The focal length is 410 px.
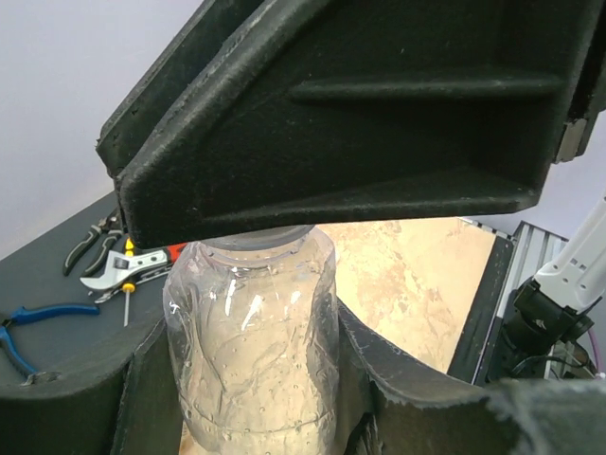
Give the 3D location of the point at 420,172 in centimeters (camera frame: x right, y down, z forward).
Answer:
(2.5, -1.2, 9.0)

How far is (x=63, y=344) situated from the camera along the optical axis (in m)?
0.518

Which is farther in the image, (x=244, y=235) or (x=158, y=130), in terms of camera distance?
(x=244, y=235)

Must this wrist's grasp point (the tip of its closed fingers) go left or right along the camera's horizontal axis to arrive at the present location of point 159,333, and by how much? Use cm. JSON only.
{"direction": "left", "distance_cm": 1.9}

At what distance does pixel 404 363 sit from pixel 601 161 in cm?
82.8

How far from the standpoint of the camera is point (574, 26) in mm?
77

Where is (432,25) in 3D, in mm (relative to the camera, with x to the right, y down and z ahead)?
(24, -38, 77)

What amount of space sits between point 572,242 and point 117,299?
1.963 feet

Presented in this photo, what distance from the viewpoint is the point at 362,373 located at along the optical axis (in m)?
0.078

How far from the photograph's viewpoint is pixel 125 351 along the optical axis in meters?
0.085

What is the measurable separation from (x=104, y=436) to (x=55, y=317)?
58.0cm

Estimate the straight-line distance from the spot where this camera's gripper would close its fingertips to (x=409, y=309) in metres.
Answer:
0.574

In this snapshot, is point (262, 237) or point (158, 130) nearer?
point (158, 130)

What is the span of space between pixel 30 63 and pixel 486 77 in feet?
2.223

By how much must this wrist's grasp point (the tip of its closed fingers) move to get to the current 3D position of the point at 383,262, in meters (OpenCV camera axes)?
(0.159, 0.037, 0.599)

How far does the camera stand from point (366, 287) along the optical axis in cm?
70.1

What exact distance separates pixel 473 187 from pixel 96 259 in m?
0.638

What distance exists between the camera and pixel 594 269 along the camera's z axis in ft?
1.591

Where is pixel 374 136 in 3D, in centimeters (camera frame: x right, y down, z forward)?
(1.4, -1.8, 8.2)

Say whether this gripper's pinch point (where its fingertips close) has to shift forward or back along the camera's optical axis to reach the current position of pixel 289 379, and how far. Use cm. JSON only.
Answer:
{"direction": "back", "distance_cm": 4.7}

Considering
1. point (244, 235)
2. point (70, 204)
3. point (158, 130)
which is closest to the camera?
point (158, 130)

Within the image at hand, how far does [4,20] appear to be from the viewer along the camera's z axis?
20.27 inches

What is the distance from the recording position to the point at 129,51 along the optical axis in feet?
2.276

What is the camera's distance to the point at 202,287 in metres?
0.098

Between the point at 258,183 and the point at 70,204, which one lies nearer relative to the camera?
the point at 258,183

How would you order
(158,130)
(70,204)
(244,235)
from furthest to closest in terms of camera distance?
(70,204)
(244,235)
(158,130)

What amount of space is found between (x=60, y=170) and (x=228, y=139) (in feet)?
2.381
